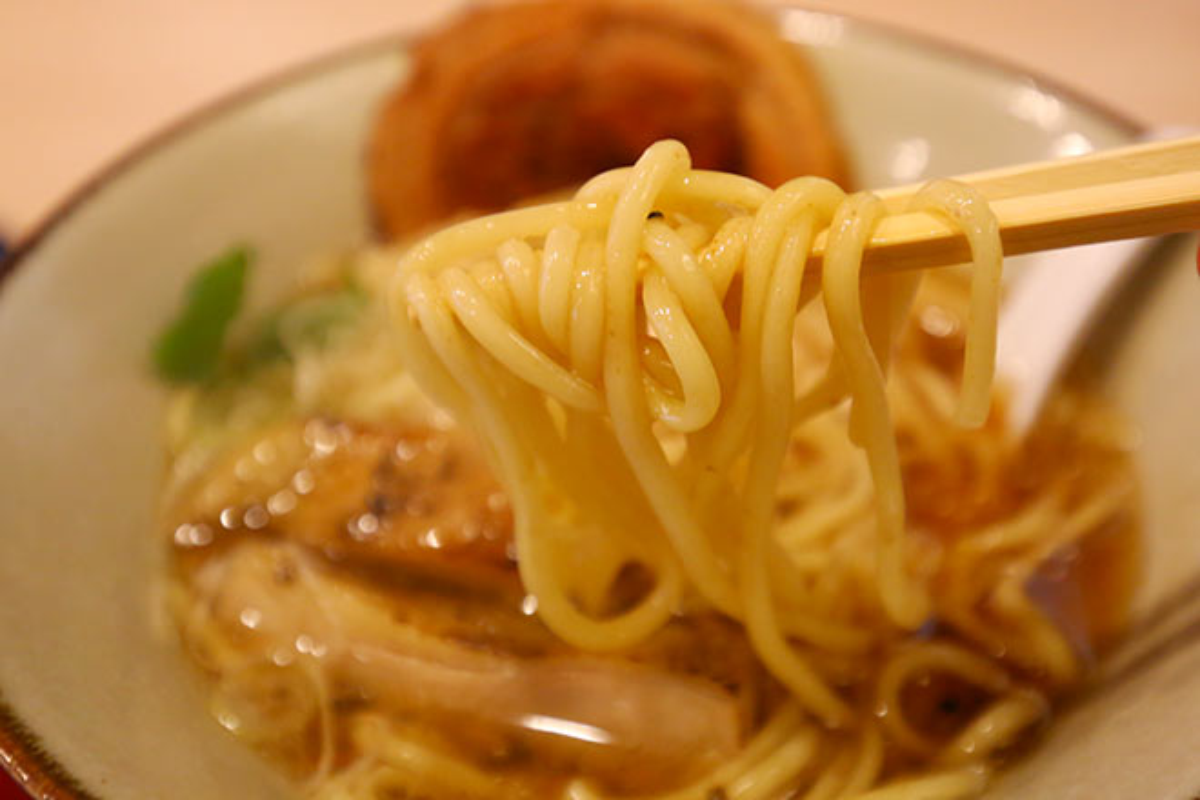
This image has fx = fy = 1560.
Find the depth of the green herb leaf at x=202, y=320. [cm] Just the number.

26.7

